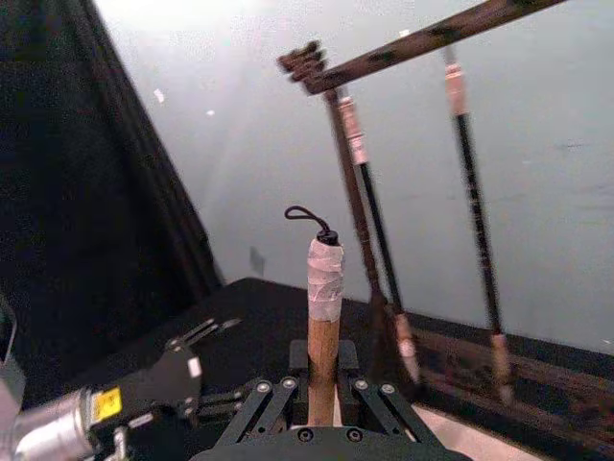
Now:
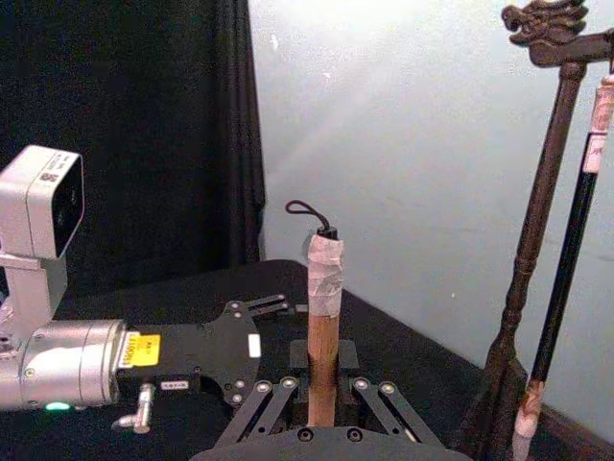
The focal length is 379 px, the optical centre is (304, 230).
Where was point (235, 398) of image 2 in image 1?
[186, 412]
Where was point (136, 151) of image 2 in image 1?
[70, 233]
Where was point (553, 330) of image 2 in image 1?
[391, 276]
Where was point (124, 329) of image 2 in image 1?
[88, 394]
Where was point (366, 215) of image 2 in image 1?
[285, 219]
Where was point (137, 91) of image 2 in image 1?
[51, 180]
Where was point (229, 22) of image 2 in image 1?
[113, 89]
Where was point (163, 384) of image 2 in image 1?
[132, 423]
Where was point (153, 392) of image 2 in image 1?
[125, 431]
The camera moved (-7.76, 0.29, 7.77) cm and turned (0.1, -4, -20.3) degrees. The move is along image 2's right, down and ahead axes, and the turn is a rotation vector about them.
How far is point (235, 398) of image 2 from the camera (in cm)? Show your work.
Same point in image 1: (186, 412)
Lens distortion: small
With the camera's turn undone = (186, 412) rotated by (-0.1, 4, 20.3) degrees = (160, 362)
Shift in x = 160 - 235 = -75 px
Pixels from centre = 160 - 304 = -144 px
Depth = (focal length × move right - pixels from centre × move ahead) / shift = (379 × (-7.76) - (-144) × 7.77) / (-75) = (-2941.04 - (-1118.88)) / (-75) = -1822.16 / (-75) = 24.3 cm
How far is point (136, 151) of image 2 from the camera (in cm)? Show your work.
Same point in image 1: (70, 233)
Lens distortion: small
With the camera's turn undone = (70, 233) rotated by (-0.1, 4, 20.3) degrees = (117, 160)
Shift in x = 117 - 136 = -19 px
Pixels from centre = 117 - 304 = -187 px
Depth = (focal length × move right - pixels from centre × move ahead) / shift = (379 × (-7.76) - (-187) × 7.77) / (-19) = (-2941.04 - (-1452.99)) / (-19) = -1488.05 / (-19) = 78.3 cm
